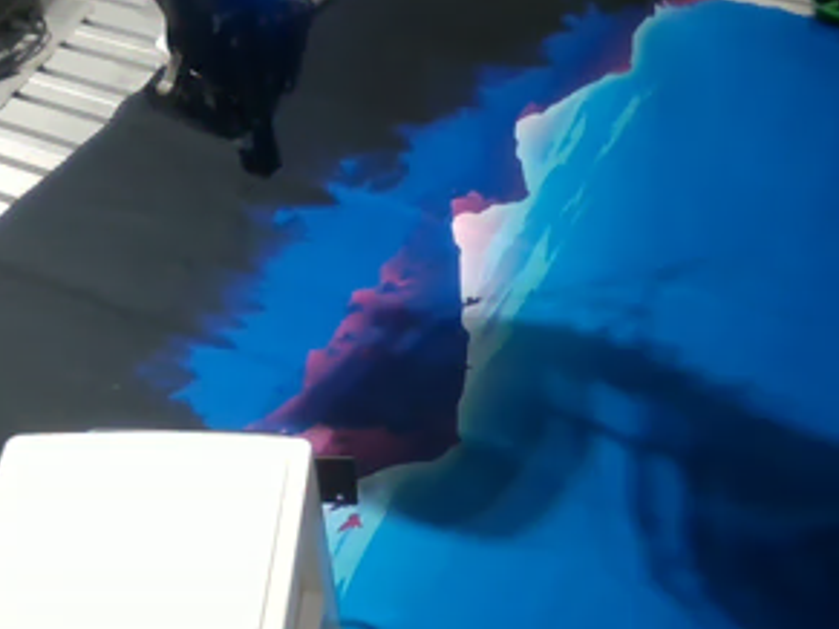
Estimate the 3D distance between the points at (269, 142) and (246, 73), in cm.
6.4
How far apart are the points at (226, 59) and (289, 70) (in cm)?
5.8
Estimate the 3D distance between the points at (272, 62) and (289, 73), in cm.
2.5
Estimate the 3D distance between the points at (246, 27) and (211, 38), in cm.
2.8
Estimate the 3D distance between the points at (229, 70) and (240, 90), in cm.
1.3
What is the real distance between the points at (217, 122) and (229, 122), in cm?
1.0
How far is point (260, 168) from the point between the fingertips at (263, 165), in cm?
1.5
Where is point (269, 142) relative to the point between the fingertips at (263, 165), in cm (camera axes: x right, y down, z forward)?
0.5, -1.2, -1.3
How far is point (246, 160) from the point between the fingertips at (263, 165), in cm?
2.5
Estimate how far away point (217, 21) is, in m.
0.74
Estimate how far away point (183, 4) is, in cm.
71.7
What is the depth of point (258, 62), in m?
0.78
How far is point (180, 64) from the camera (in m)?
0.74
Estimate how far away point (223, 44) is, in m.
0.75
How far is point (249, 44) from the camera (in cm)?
76.8
